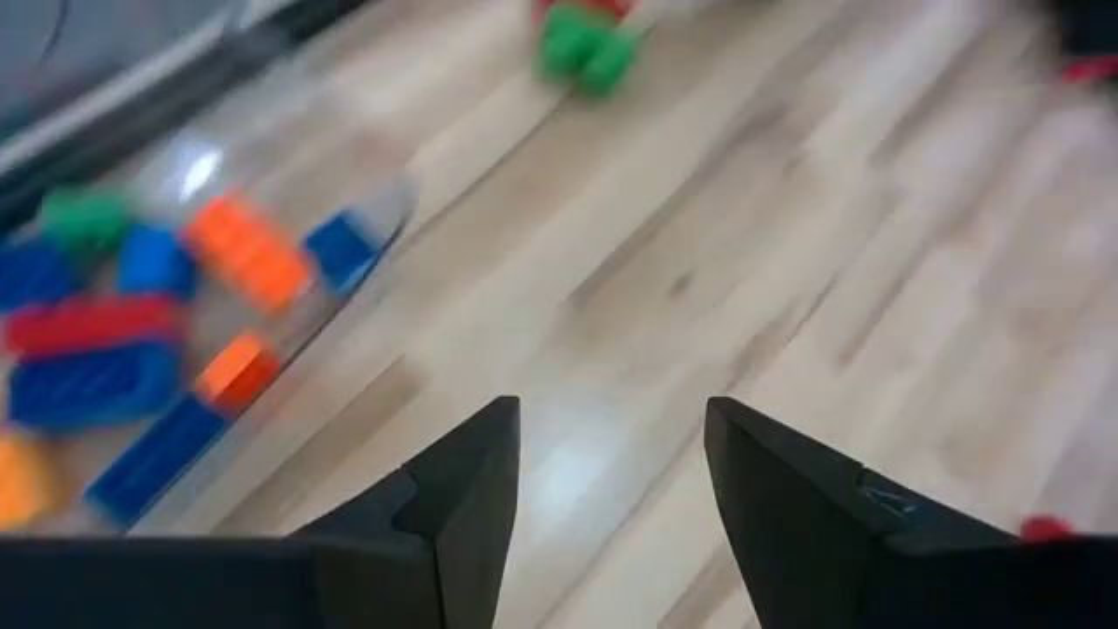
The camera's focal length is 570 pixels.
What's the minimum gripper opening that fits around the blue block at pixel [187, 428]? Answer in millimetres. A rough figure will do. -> 26 mm
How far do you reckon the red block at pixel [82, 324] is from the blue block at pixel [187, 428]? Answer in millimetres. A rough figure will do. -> 69 mm
